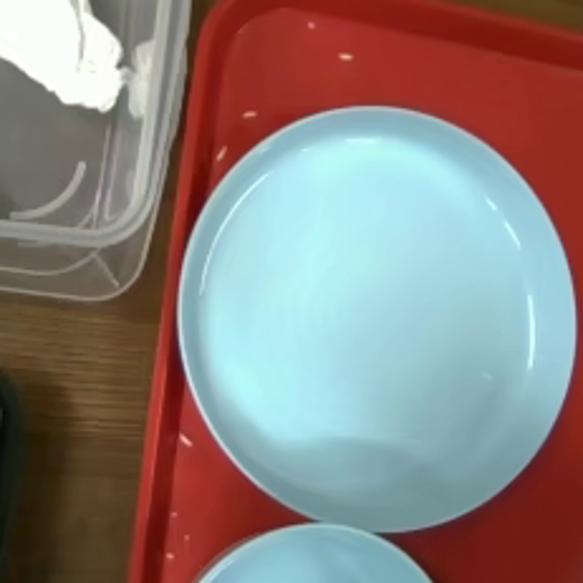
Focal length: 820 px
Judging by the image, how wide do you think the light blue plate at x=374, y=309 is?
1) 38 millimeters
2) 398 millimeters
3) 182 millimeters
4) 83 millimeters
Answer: 3
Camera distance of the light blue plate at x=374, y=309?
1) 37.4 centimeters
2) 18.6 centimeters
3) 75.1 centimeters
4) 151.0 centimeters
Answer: 1
